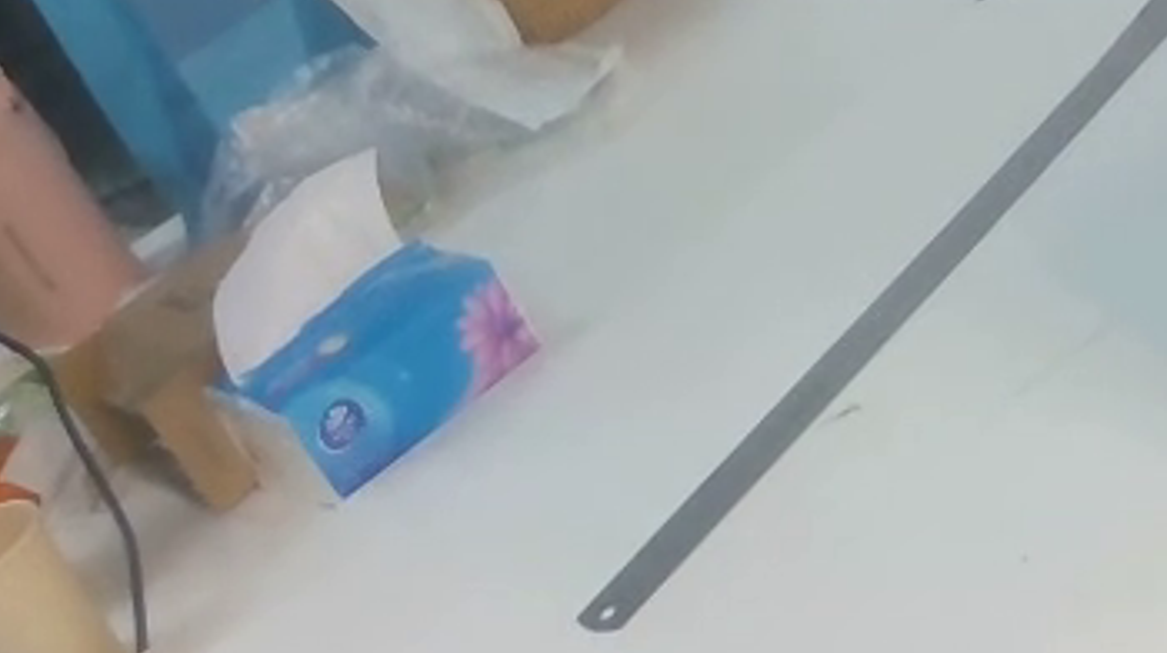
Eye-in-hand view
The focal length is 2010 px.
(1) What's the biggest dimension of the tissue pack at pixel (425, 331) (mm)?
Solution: I'd guess 129 mm.
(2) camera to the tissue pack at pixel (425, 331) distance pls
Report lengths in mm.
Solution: It's 1015 mm away.
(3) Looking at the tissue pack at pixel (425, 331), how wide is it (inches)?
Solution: Roughly 3.3 in.
